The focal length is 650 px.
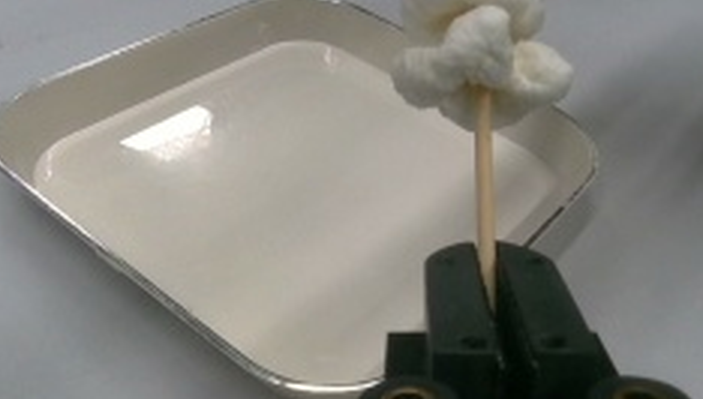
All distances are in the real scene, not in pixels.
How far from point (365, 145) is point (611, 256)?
9.3 cm

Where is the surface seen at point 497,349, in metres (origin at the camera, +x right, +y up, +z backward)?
(0.018, -0.018, -0.077)

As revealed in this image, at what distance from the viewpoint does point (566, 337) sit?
0.076 meters

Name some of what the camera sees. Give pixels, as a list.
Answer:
- thin wooden skewer (485,181)

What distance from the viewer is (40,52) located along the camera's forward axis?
26.4 cm

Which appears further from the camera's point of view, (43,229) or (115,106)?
(115,106)

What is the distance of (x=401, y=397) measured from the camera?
7.1 cm

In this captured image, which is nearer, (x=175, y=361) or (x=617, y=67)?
(x=175, y=361)

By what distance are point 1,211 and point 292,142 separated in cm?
9.1

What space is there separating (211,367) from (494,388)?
105mm

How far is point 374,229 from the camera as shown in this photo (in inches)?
8.09

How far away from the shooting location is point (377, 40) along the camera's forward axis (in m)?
0.271

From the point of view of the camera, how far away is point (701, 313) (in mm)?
192

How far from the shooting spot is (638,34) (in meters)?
0.331

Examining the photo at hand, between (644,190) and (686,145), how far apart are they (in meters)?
0.043

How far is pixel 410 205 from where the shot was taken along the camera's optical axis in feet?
0.705

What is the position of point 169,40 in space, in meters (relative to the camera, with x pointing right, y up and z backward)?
(-0.064, 0.056, -0.245)

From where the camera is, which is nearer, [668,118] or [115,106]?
[115,106]
